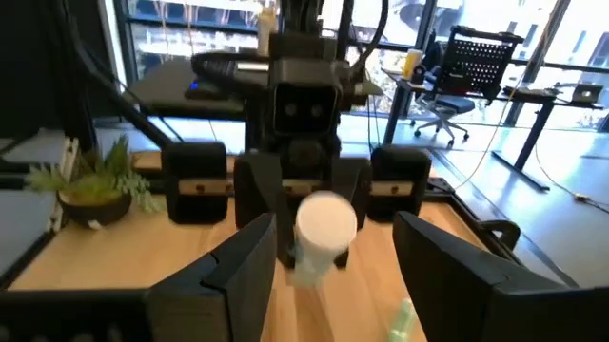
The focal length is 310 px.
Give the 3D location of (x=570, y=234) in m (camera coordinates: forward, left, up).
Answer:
(2.119, -1.801, -0.441)

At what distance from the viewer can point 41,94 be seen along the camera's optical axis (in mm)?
2369

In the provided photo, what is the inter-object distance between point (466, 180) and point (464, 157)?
518 mm

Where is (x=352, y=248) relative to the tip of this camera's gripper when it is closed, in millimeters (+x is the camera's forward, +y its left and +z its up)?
(411, -60, -112)

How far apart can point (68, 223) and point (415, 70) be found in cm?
214.1

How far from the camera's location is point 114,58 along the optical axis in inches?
114.03

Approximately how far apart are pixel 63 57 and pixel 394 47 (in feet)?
11.636

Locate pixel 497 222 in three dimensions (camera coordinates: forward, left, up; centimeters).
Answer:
(57.7, -35.1, -9.8)

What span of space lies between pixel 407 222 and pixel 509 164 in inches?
136.58

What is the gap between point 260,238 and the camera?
8.2 centimetres

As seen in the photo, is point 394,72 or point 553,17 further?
point 553,17

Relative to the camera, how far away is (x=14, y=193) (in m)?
0.540

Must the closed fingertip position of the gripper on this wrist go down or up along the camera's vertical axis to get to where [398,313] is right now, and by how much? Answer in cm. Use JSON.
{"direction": "down", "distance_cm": 17.4}

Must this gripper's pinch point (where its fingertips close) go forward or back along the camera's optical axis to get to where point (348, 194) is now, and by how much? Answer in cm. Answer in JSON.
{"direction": "forward", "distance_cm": 9.0}

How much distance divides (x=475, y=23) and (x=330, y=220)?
3.991m

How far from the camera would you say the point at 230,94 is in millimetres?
927

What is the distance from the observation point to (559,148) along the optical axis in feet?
11.483

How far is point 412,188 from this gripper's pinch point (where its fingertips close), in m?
0.149

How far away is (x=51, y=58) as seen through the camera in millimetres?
446

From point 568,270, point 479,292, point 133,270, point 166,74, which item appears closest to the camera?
point 479,292

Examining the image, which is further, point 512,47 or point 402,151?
point 512,47

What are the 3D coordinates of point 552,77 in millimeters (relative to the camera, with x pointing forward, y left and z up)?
(3636, -2875, 1115)

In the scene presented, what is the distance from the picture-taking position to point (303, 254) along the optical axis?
14.6cm

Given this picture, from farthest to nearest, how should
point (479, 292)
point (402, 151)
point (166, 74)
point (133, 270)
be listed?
point (166, 74) → point (133, 270) → point (402, 151) → point (479, 292)

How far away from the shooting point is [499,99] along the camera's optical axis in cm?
224.8

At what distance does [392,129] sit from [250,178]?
254.4cm

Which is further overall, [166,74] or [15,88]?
[15,88]
